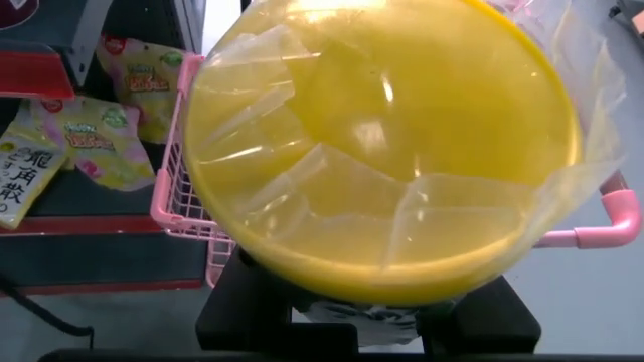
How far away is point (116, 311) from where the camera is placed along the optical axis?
39.30 inches

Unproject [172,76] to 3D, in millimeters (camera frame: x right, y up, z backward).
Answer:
(-275, 197, -609)

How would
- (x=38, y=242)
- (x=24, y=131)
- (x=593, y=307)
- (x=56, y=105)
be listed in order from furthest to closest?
(x=593, y=307) > (x=38, y=242) > (x=24, y=131) > (x=56, y=105)

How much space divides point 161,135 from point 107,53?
168 millimetres

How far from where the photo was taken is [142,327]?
99.6cm

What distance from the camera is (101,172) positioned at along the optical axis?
1.989 ft

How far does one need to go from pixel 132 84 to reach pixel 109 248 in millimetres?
576

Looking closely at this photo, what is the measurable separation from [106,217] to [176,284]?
40.5 cm

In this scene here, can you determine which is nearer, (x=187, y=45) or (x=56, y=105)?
(x=56, y=105)

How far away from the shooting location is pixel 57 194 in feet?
2.065

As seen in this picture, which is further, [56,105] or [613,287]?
[613,287]

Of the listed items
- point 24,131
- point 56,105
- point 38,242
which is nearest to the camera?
point 56,105

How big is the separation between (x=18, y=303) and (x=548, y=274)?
1842 mm

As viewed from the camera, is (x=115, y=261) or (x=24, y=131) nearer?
(x=24, y=131)

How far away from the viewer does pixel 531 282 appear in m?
1.364

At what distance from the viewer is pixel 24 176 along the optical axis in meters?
0.609

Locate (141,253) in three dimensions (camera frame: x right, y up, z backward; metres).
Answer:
(-0.529, -0.206, -0.974)

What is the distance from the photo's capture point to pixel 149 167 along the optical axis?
2.038 feet

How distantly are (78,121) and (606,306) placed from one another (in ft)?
6.157

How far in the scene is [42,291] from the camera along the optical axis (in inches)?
36.19

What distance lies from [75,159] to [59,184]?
103 millimetres

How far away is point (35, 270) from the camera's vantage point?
914mm

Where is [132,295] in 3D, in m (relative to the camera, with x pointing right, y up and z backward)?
(-0.583, -0.342, -1.021)
